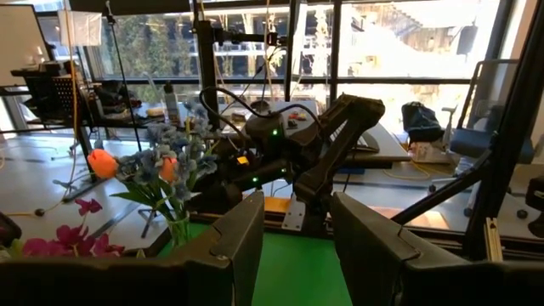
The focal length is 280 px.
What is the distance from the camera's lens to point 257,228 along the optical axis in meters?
0.09

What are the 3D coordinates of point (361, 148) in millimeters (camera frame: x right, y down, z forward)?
(325, -28, 1027)

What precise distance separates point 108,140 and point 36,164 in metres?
0.83

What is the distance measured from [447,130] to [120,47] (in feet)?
12.95

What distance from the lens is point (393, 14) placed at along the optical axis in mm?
2892

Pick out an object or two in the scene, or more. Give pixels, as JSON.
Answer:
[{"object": "pale orange-pink tulip", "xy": [103, 164]}]

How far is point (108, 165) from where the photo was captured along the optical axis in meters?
0.42

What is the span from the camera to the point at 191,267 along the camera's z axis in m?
0.04

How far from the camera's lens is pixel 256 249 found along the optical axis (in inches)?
3.36

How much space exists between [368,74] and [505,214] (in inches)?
73.47

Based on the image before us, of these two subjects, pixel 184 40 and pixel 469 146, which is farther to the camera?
pixel 184 40

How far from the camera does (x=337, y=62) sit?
3.09 m

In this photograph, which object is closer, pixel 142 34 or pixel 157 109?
pixel 157 109

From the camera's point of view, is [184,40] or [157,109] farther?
[184,40]

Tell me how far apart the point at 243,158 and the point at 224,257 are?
0.45 meters

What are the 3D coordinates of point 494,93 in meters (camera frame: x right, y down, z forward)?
(1.868, -0.535, 2.317)

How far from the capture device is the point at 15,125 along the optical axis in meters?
3.60

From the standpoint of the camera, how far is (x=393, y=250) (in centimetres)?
6.1
